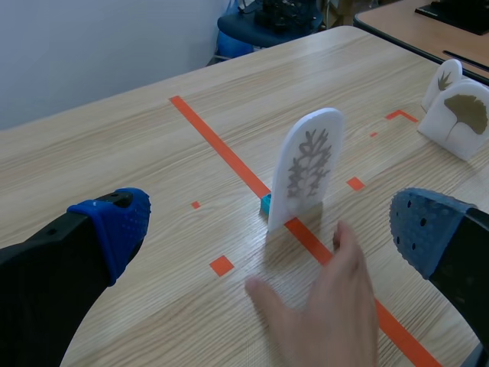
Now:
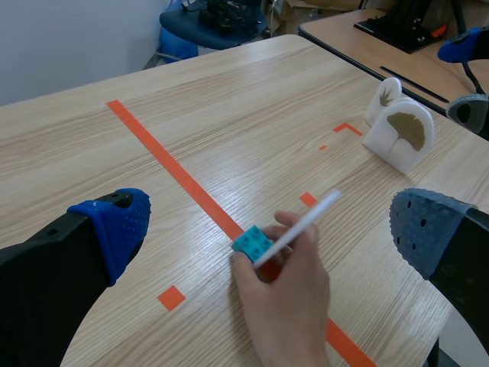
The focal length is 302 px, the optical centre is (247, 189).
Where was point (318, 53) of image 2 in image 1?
[373, 42]
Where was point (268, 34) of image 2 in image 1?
[324, 29]
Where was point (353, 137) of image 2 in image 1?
[407, 123]
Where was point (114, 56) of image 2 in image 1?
[177, 60]
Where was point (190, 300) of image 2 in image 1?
[238, 268]
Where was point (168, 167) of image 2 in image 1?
[222, 152]
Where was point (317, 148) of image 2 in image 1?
[367, 135]
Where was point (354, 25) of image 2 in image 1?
[416, 10]
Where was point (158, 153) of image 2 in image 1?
[213, 140]
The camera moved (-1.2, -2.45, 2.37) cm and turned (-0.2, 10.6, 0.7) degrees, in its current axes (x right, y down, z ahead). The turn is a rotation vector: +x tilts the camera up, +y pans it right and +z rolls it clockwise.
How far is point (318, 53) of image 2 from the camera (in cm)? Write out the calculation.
In image 1: (373, 42)
Lens distortion: small
Without the rotation = (373, 42) rotated by (0.2, -10.6, -0.7) degrees = (310, 48)
Shift in x = 310 - 318 = -8 px, too small to triangulate
Depth ~ 71.7 cm
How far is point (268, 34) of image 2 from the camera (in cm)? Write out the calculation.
In image 1: (324, 29)
Lens distortion: small
Without the rotation = (324, 29) rotated by (0.2, -10.6, -0.7) degrees = (265, 32)
Shift in x = 265 - 268 = -3 px, too small to triangulate
Depth ~ 173.3 cm
